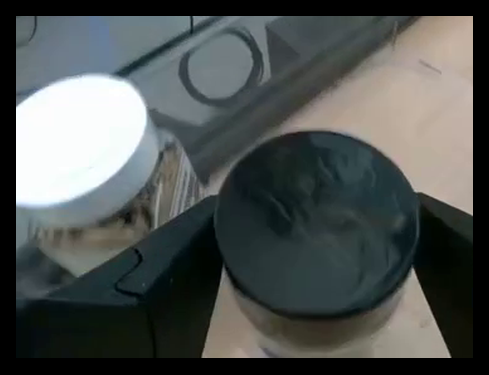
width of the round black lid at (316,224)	41 mm.
